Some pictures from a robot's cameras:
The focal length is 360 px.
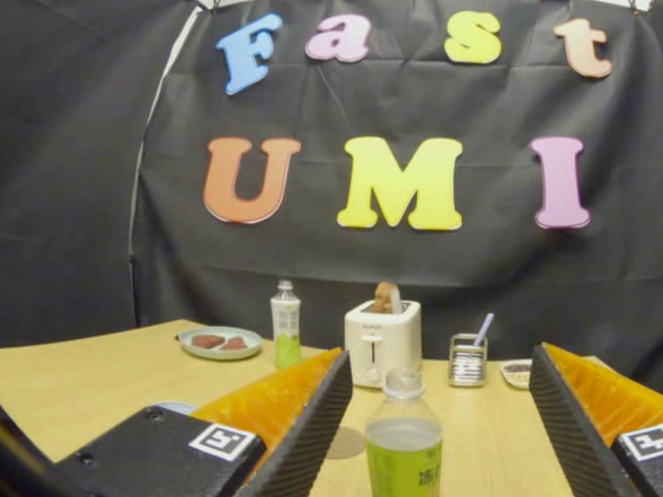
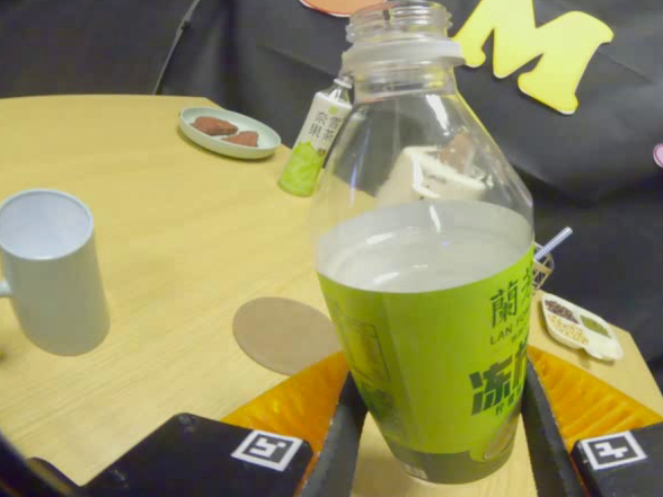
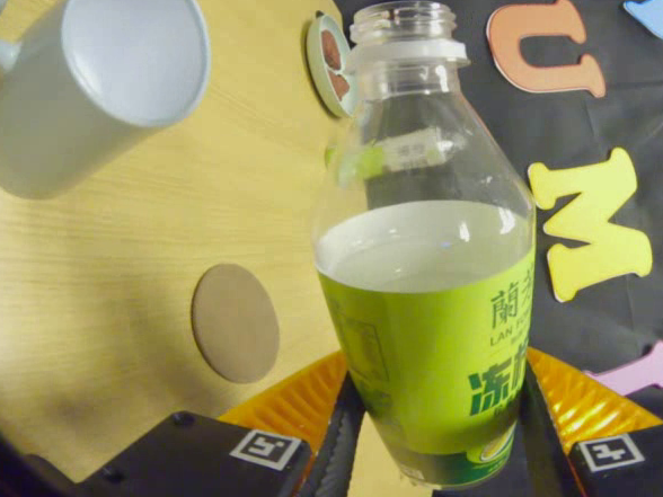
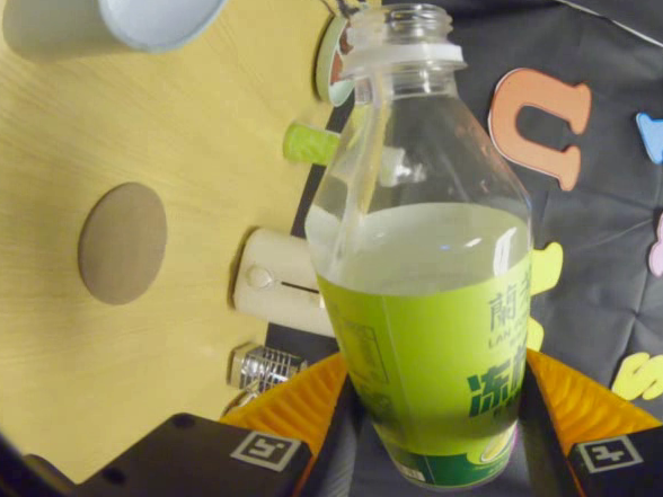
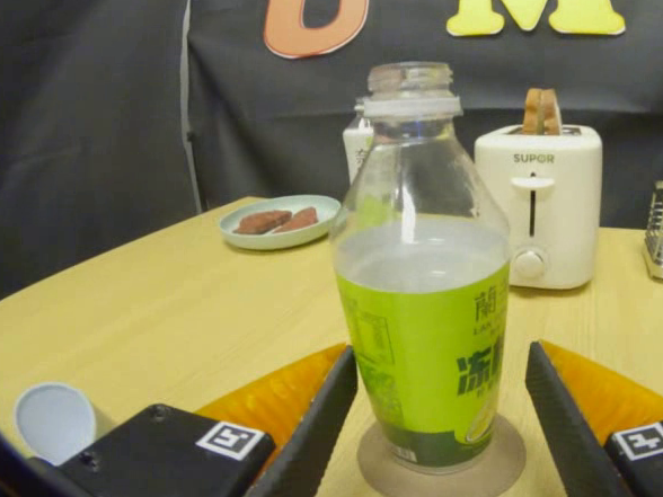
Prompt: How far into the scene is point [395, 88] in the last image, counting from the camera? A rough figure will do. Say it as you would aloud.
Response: one hundred six millimetres

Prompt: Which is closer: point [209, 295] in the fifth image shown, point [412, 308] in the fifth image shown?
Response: point [412, 308] in the fifth image shown

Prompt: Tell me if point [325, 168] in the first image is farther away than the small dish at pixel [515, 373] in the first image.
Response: yes

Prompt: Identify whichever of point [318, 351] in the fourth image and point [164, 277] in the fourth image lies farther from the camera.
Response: point [318, 351] in the fourth image

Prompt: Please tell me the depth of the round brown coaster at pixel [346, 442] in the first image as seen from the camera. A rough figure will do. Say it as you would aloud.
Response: four hundred forty-two millimetres

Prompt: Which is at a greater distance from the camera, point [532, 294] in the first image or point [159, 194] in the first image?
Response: point [159, 194] in the first image

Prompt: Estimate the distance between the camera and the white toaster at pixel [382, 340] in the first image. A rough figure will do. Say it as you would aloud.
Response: six hundred thirty-five millimetres

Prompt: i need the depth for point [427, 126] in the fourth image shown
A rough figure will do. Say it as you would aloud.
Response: eighty-four millimetres

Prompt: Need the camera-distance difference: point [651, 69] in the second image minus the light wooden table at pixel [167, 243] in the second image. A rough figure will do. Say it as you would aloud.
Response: sixty millimetres

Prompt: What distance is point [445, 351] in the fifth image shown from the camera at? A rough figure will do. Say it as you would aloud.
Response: one hundred thirteen millimetres

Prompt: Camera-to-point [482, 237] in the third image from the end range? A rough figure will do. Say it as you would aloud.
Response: seventy-nine millimetres

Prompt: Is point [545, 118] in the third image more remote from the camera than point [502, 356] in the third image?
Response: yes

